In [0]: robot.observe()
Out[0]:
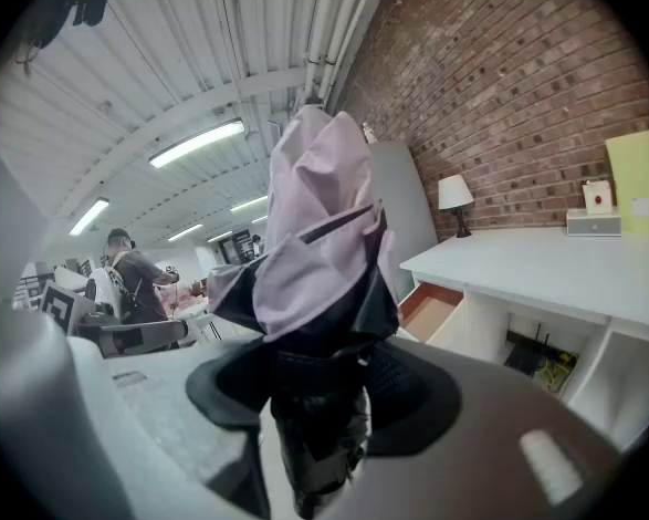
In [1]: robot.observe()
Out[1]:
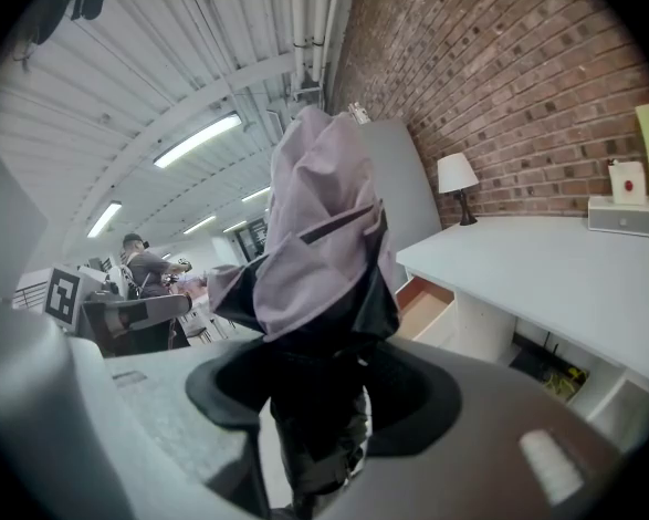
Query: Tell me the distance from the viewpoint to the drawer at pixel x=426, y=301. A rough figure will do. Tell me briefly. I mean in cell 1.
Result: Approximately 0.7 metres.
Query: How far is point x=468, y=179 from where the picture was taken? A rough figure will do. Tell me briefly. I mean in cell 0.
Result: 0.8 metres from the camera.
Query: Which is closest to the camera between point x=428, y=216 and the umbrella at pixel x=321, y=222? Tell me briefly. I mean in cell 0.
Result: The umbrella at pixel x=321, y=222.
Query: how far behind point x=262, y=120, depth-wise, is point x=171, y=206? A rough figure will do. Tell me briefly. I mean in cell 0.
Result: Point x=171, y=206 is 1.0 metres farther back.
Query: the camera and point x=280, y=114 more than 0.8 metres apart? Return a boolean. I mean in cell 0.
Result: true
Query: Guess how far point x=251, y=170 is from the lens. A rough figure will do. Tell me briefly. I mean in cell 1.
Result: The depth is 3.3 metres.
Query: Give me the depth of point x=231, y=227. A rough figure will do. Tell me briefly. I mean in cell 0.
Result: Around 4.1 metres.
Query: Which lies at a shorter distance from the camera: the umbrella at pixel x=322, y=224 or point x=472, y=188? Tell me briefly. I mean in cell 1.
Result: The umbrella at pixel x=322, y=224.
